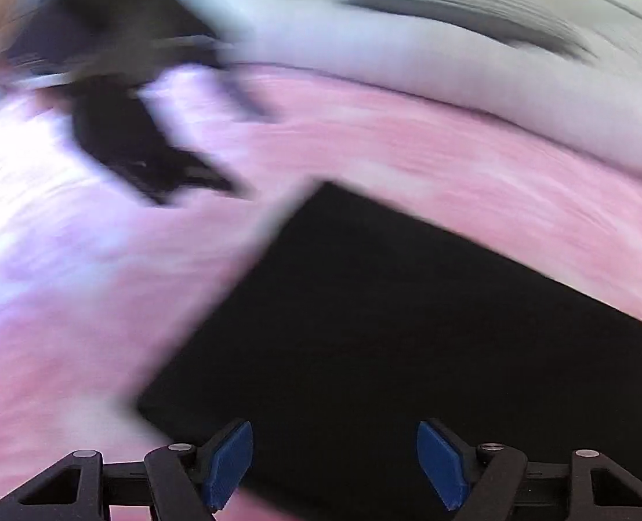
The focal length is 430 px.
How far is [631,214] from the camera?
0.47 meters

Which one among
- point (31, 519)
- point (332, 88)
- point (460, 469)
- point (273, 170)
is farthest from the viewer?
point (332, 88)

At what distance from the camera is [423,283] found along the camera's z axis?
32.9 cm

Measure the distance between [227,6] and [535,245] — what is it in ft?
1.88

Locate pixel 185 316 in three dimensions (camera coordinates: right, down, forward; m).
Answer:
(-0.094, 0.038, 0.289)

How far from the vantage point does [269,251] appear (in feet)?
1.12

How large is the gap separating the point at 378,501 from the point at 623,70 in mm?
756

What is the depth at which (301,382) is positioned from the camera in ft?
0.85

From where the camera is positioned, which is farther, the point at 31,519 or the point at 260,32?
the point at 260,32

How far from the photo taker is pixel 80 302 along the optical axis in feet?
0.96

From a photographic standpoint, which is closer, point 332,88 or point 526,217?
point 526,217

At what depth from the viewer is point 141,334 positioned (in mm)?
277

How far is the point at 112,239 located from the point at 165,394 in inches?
6.35

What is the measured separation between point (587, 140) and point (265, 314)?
488mm

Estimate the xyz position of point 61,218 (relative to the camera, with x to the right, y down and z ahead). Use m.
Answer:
(-0.243, -0.048, 0.355)

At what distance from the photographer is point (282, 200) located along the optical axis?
39.0 cm

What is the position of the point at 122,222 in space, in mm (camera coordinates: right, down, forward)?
(-175, -38, 354)

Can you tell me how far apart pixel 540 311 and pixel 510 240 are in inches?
3.95

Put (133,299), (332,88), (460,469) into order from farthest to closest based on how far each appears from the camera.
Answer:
(332,88)
(133,299)
(460,469)

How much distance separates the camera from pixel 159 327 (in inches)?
11.12

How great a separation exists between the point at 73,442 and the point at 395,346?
0.721ft

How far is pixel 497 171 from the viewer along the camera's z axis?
0.48 m
